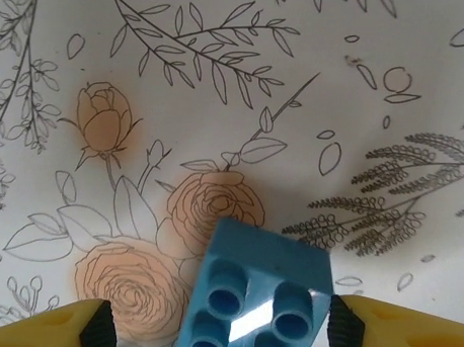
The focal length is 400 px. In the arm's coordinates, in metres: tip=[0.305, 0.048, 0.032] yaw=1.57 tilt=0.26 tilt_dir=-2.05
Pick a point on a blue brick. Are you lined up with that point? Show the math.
Blue brick: at (249, 322)
Going straight down, the gripper lands at: (221, 315)
Offset right in the picture: about 0.006 m
Offset up in the picture: about -0.003 m
Picture right, in the arm's axes = (cos(yaw), sin(yaw)) = (cos(1.57), sin(1.57)) = (0.001, 1.000)
Picture up, in the arm's axes = (-sin(yaw), cos(yaw)) = (-1.000, 0.001)
Move = offset right * picture right + offset up * picture up = 0.006 * (0.001, 1.000) + (-0.003) * (-1.000, 0.001) = (0.003, 0.006) m
Goal = tip + move = (0.305, 0.048) + (0.003, 0.006) = (0.308, 0.054) m
Distance to move = sqrt(0.003^2 + 0.006^2) = 0.007 m
Lined up (within 0.02 m)? 0.007 < 0.02, so yes
